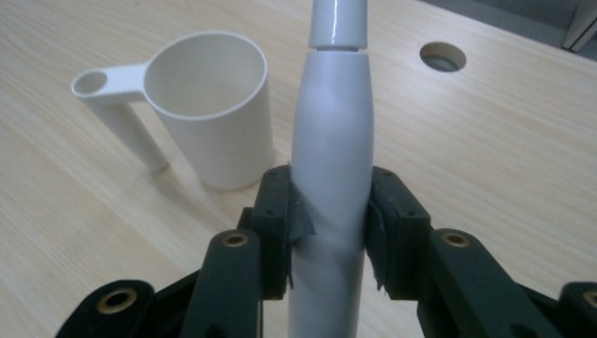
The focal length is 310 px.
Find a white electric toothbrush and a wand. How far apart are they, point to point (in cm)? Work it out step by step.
White electric toothbrush: pixel (331, 141), depth ≈ 8.2 cm
Wand: pixel (331, 175), depth ≈ 8.5 cm
Difference across the image ≈ 0.9 cm
Depth difference = 8.5 - 8.2 = 0.3 cm
Total distance = √(difference across the image² + depth difference²) = √(0.9² + 0.3²) = 0.9 cm
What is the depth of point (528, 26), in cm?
157.3
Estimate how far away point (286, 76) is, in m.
0.326
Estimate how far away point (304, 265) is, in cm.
9.3
